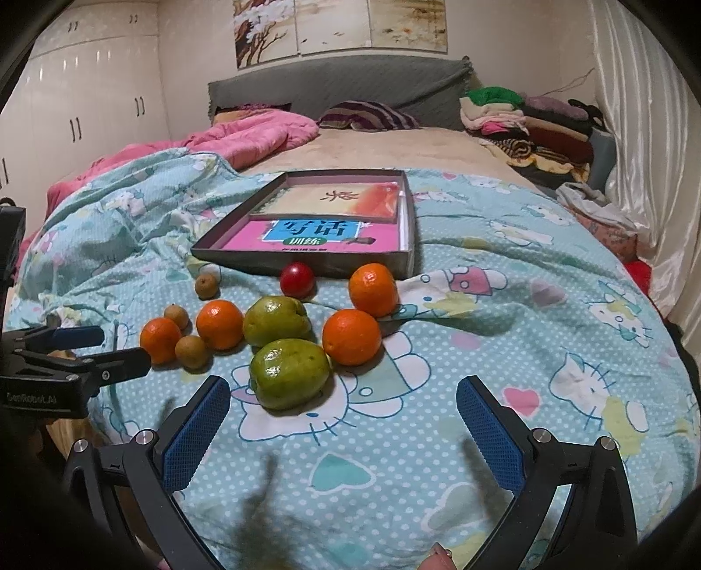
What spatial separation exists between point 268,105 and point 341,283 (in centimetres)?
224.0

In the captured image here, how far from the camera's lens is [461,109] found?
4.868ft

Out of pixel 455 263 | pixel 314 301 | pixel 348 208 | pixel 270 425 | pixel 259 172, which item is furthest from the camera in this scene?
pixel 259 172

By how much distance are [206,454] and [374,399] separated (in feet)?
0.358

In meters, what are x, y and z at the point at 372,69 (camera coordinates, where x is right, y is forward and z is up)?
(0.198, 1.462, 1.717)

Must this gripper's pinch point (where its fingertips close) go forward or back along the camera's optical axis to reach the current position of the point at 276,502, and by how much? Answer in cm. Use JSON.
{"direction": "back", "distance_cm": 2.7}

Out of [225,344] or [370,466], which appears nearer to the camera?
[370,466]

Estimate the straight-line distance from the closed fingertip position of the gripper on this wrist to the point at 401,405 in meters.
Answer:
0.047

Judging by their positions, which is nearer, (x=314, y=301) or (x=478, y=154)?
(x=314, y=301)

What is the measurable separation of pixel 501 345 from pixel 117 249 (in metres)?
0.527

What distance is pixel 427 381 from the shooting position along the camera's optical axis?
16.1 centimetres

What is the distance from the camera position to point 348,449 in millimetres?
130

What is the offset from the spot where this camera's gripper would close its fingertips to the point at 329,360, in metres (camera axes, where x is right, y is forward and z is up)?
(-0.012, 0.058, -0.006)

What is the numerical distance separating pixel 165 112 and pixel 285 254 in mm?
3163

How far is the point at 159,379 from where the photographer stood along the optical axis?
0.165 m

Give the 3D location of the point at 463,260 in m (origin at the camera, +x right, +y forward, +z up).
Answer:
(0.122, 0.260, 0.041)

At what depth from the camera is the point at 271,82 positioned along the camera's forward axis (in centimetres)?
160.7

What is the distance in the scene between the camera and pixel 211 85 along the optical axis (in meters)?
1.628

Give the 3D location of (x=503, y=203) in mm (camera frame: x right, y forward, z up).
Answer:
(272, 388, 166)

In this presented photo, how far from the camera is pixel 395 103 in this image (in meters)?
1.577

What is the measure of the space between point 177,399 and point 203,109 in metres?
2.874

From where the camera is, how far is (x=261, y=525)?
0.300 feet

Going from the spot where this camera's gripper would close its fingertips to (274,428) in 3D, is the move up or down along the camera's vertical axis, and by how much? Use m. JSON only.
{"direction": "down", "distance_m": 0.039}

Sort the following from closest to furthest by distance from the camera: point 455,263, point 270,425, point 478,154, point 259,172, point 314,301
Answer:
point 270,425 → point 314,301 → point 455,263 → point 259,172 → point 478,154

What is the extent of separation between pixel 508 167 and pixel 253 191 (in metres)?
0.759

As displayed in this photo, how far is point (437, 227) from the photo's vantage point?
31.3cm
